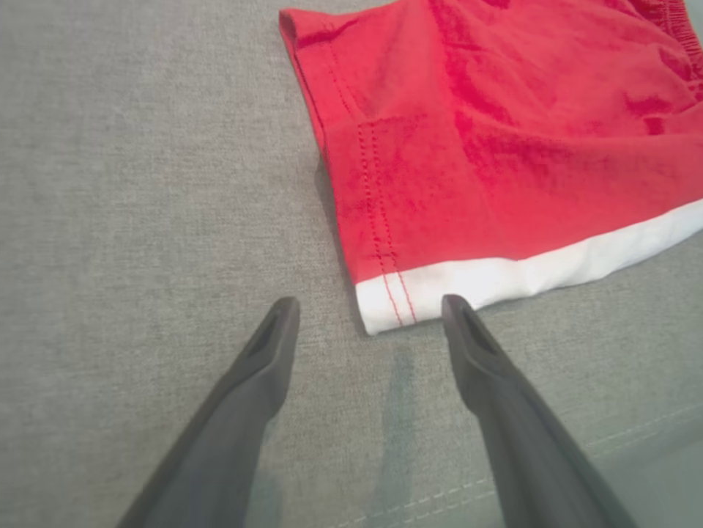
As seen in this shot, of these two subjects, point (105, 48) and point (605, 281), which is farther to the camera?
point (605, 281)

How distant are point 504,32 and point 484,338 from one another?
19.8cm

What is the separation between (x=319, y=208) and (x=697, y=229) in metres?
0.206

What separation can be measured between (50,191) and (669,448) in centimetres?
27.4

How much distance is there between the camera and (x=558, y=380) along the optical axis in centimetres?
14.9

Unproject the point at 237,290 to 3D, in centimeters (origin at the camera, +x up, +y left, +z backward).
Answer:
(-0.9, 3.8, -12.5)

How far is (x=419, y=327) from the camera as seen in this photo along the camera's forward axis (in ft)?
0.457

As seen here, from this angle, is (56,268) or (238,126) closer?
(56,268)

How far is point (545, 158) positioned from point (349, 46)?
0.106m

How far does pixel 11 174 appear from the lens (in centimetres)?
11.9

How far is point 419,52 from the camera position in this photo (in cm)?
16.5

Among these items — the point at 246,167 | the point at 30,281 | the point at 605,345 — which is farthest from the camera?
the point at 605,345

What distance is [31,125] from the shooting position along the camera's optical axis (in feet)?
0.415

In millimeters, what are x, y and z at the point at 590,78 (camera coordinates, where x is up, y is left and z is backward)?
(114, -147, -212)

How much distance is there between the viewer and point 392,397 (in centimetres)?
12.8

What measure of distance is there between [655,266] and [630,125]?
0.286ft

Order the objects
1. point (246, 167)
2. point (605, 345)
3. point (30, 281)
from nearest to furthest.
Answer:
point (30, 281) → point (246, 167) → point (605, 345)

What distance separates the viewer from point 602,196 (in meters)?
0.170

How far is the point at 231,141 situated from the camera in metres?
0.144

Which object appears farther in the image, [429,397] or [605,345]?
[605,345]

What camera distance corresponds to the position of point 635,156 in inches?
6.78

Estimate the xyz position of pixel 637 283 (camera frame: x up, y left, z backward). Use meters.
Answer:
(-0.010, -0.156, -0.182)

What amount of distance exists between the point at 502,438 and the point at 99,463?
0.108 m
